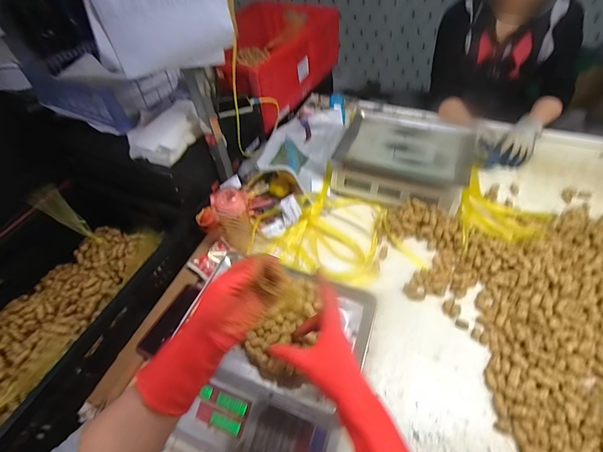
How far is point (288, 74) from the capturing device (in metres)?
1.061

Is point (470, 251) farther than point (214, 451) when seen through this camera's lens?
Yes

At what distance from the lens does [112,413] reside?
1.122 ft

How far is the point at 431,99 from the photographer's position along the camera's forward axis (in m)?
1.204

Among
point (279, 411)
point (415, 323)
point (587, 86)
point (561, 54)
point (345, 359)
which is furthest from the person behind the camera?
point (587, 86)

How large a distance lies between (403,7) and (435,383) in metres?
2.406

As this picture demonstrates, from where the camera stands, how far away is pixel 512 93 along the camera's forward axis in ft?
3.470

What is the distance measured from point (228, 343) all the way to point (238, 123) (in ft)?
2.156

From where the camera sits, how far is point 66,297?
0.799 m

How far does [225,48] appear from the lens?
60.0 cm

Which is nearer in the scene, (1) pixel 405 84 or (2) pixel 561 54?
(2) pixel 561 54

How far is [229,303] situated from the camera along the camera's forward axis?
33.9 cm

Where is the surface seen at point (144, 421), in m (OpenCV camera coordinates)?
(-0.171, 0.213, 0.344)

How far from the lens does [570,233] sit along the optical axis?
765mm

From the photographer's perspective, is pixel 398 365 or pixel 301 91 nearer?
pixel 398 365

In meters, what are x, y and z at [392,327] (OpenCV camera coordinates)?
(0.198, 0.221, 0.687)

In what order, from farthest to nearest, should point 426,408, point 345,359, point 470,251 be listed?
point 470,251 > point 426,408 > point 345,359

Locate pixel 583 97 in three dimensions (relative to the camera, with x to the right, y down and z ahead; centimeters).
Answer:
(189.1, -85.8, 212.0)

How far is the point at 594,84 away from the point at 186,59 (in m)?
2.634

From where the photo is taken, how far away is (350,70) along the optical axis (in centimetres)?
252.5

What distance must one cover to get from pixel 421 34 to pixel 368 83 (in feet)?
1.626

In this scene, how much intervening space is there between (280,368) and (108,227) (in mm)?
739

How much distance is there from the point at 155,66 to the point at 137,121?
0.295m
